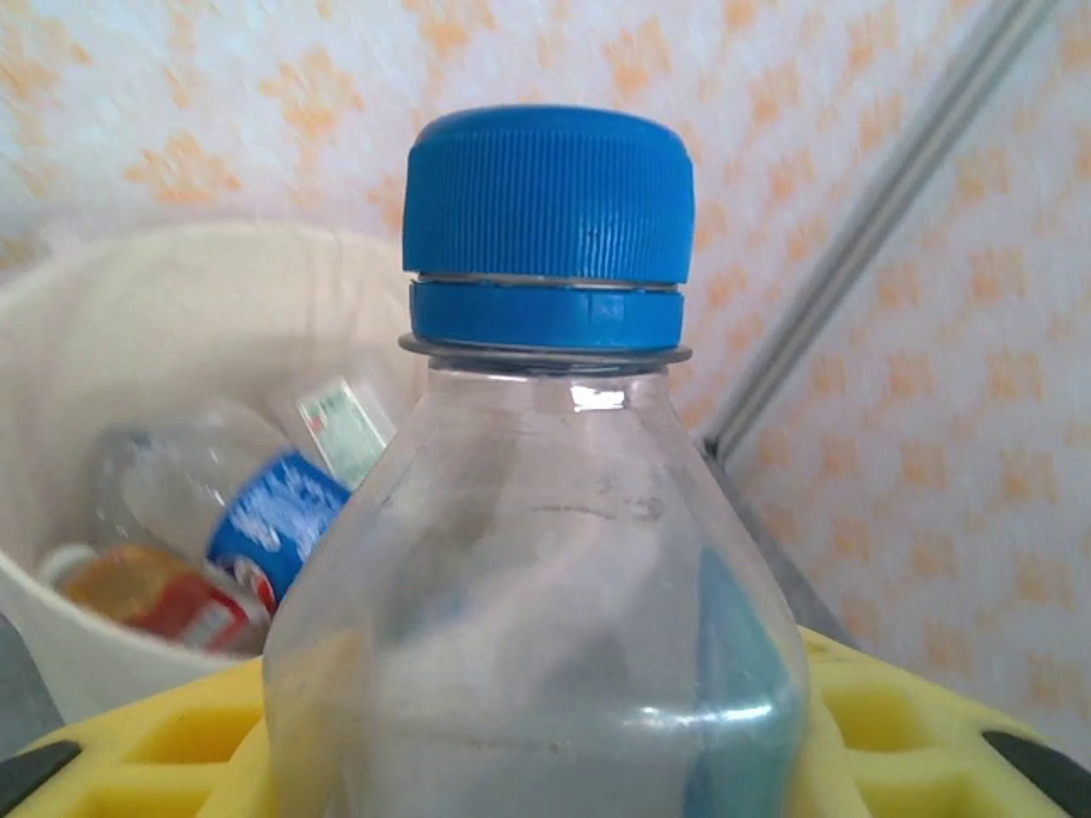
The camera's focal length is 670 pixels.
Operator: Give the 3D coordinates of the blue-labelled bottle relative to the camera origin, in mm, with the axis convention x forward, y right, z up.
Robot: (58, 0, -19)
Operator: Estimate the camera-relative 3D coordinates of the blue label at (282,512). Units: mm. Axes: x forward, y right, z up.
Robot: (265, -101, -40)
